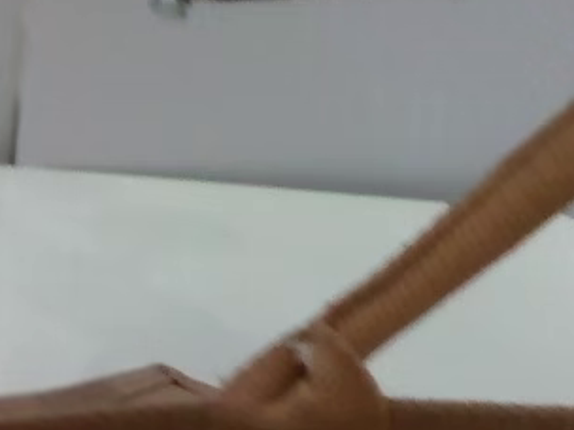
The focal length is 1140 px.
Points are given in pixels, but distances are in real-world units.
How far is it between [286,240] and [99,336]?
187 millimetres

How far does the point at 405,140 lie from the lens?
828 mm

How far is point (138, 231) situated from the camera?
682 mm

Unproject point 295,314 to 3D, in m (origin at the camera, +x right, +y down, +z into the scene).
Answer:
(0.004, 0.053, 0.610)

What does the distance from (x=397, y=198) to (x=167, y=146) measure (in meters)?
0.166

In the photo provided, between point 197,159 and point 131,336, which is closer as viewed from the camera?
point 131,336

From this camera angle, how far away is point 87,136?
769mm

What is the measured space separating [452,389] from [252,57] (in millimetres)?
303

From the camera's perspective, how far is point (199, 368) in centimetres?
53.7

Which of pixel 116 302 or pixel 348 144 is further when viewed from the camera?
pixel 348 144

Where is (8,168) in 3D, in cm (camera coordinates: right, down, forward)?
(-18.5, -3.1, 75.0)

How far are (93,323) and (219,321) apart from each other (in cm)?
6.7

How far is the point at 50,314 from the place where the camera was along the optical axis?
56.3 cm

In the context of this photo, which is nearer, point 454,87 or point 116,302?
point 116,302

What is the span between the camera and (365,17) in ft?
2.573

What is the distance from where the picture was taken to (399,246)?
72.6 centimetres

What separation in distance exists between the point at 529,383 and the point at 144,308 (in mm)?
196

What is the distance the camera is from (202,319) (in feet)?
1.924

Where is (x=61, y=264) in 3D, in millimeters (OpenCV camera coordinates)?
(-124, 28, 620)

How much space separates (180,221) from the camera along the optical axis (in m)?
0.710

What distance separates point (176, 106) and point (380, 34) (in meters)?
0.147
